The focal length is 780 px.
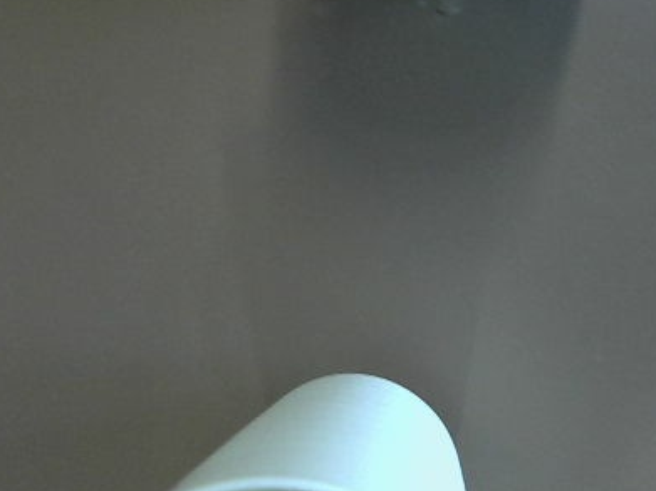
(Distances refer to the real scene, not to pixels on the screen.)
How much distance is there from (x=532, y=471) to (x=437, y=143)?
96 mm

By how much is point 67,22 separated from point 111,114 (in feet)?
0.093

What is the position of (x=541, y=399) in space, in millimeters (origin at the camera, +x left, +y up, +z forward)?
(-59, -43, 212)

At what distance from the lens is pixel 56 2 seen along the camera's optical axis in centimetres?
22.4

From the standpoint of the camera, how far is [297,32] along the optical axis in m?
0.210

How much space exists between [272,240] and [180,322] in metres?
0.038

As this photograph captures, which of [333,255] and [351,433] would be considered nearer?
[351,433]

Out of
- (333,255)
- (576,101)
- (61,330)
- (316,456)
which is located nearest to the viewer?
(316,456)

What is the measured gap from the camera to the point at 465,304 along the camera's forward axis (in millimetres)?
213

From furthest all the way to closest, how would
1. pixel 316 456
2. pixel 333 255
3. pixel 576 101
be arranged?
pixel 333 255
pixel 576 101
pixel 316 456

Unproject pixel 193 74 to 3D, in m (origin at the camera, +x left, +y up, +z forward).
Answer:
(0.037, 0.048, 0.219)

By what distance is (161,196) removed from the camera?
0.746 ft

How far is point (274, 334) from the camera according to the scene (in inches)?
8.93

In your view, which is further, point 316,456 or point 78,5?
point 78,5

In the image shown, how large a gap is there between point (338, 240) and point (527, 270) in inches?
2.09

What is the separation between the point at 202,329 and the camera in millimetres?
232

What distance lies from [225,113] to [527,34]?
3.36 inches

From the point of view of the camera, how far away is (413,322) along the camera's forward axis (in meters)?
0.217

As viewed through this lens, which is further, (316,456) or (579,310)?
(579,310)

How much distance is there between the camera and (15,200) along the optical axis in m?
0.238

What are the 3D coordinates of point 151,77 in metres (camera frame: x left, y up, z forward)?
(0.049, 0.047, 0.222)

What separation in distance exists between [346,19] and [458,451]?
0.124 m

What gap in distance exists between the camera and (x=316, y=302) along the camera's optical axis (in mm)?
222
